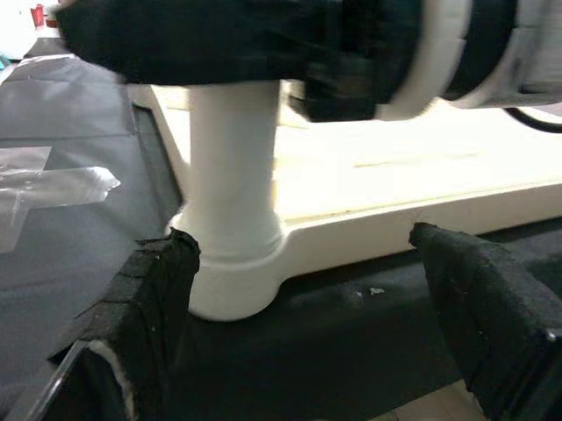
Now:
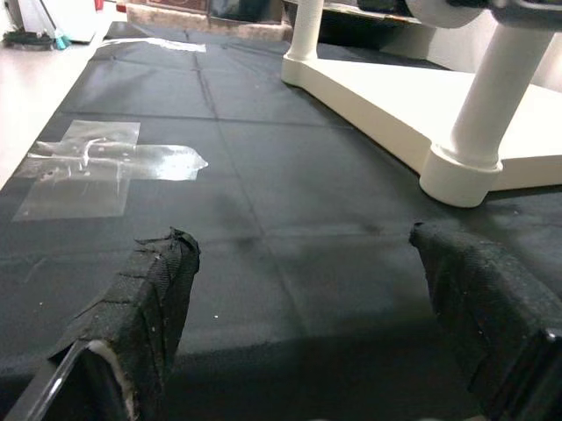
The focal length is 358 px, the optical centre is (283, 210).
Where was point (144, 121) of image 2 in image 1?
[56, 144]
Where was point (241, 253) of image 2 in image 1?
hidden
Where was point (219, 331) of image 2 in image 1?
hidden
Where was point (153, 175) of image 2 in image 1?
[56, 202]
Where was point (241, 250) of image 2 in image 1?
hidden
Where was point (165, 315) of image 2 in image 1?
on the gripper
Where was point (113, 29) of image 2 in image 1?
[37, 46]
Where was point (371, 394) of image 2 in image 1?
[286, 405]
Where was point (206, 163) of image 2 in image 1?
[118, 182]
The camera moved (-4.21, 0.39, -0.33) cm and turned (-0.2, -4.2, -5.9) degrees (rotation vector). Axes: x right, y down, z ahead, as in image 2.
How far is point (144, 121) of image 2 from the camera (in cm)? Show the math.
Same point in image 1: (56, 144)
Lens distortion: small
With the camera's turn undone = (56, 144) rotated by (0.2, 4.2, 5.9) degrees = (99, 125)
Parallax in x = 99 - 144 = -45 px
Pixels from centre = 99 - 283 = -184 px
Depth = (focal length * move right - pixels from centre * move ahead) / parallax = (358 * (-4.21) - (-184) * (-0.33)) / (-45) = (-1507.18 - 60.72) / (-45) = -1567.9 / (-45) = 34.8 cm
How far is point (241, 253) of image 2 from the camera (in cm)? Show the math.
Same point in image 1: hidden, so can't triangulate
Depth by eye ≈ 20.5 cm
